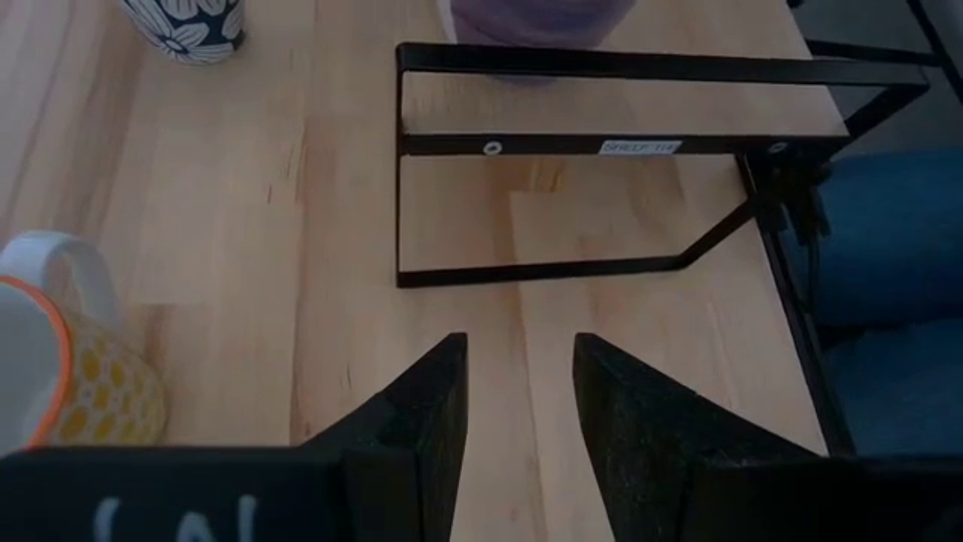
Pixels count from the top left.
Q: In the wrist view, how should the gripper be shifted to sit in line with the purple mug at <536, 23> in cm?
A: right 0.6 / up 7.9
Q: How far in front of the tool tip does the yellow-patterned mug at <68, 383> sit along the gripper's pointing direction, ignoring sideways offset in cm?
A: 4.5
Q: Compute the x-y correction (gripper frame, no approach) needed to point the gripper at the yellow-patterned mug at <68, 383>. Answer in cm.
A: left 15.2 / down 3.5
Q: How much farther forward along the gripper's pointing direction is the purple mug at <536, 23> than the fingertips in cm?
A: 7.9
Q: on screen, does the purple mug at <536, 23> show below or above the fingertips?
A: above
